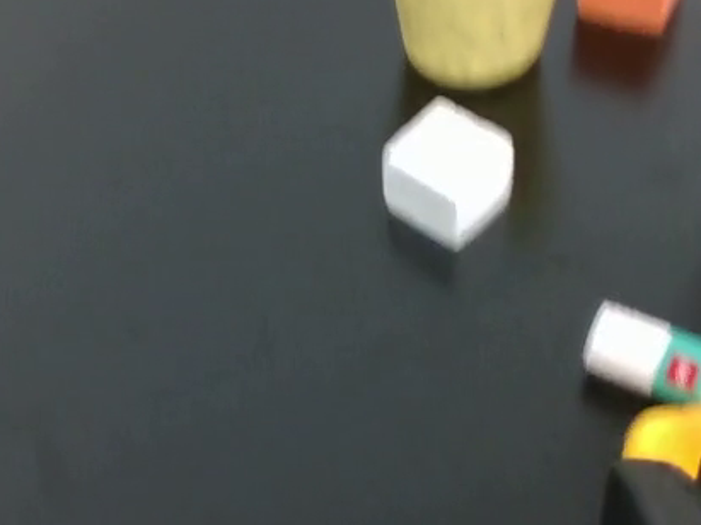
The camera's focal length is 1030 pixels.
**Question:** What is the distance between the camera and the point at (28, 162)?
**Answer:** I'd say 0.456 meters.

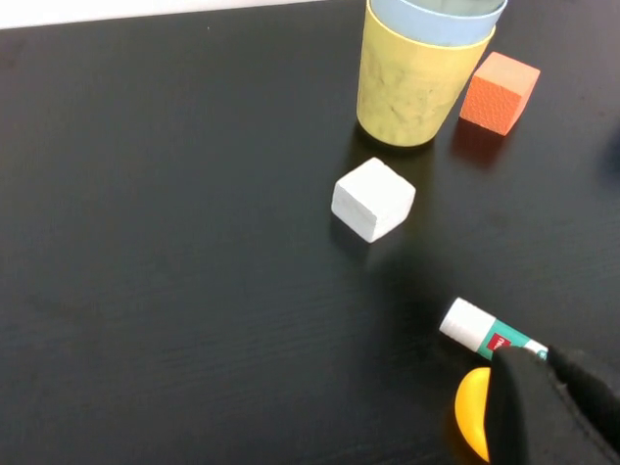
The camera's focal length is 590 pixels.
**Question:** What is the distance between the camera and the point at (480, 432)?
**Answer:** I'd say 0.276 meters.

